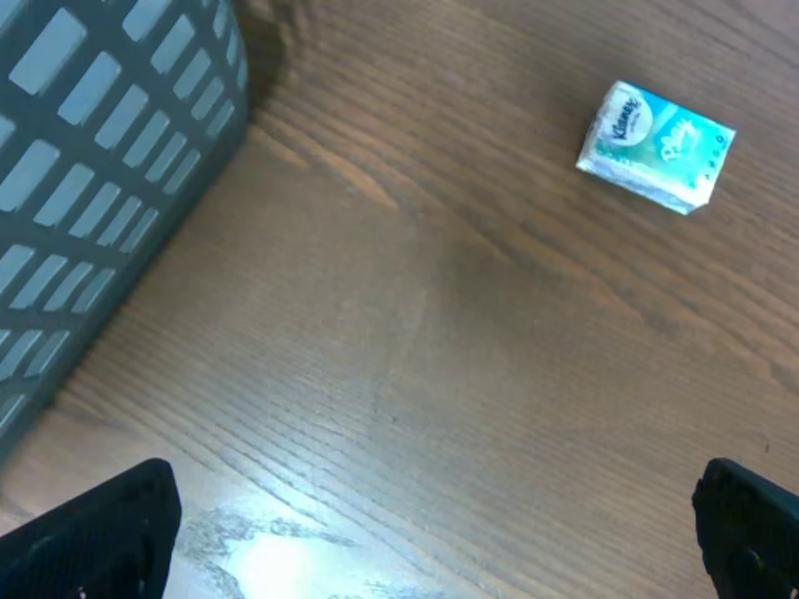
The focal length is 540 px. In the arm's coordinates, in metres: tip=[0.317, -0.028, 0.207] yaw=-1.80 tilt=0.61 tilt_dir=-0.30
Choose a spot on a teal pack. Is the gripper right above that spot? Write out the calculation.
Teal pack: pixel (655, 148)
Where the gripper would land: (408, 418)
Offset right in the picture ≈ 0.136 m
Offset up in the picture ≈ 0.153 m
Picture right, in the arm's axes = (cos(yaw), sin(yaw)) = (cos(-1.80), sin(-1.80)) = (-0.227, -0.974)
Picture up, in the arm's axes = (-sin(yaw), cos(yaw)) = (0.974, -0.227)
Move = offset right · picture right + offset up · picture up = 0.136 · (-0.227, -0.974) + 0.153 · (0.974, -0.227) = (0.118, -0.167) m
New position = tip + move = (0.317, -0.028) + (0.118, -0.167) = (0.435, -0.195) m
Distance to move = √(0.118² + (-0.167)²) = 0.204 m
Lined up (within 0.02 m)? 0.204 ≥ 0.02, so no
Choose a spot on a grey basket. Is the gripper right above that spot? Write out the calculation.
Grey basket: pixel (70, 100)
Where the gripper would land: (408, 418)
Offset right in the picture ≈ -0.116 m
Offset up in the picture ≈ 0.110 m
Picture right, in the arm's axes = (cos(yaw), sin(yaw)) = (cos(-1.80), sin(-1.80)) = (-0.227, -0.974)
Picture up, in the arm's axes = (-sin(yaw), cos(yaw)) = (0.974, -0.227)
Move = offset right · picture right + offset up · picture up = -0.116 · (-0.227, -0.974) + 0.110 · (0.974, -0.227) = (0.133, 0.088) m
New position = tip + move = (0.317, -0.028) + (0.133, 0.088) = (0.450, 0.060) m
Distance to move = √(0.133² + 0.088²) = 0.159 m
Lined up (within 0.02 m)? 0.159 ≥ 0.02, so no
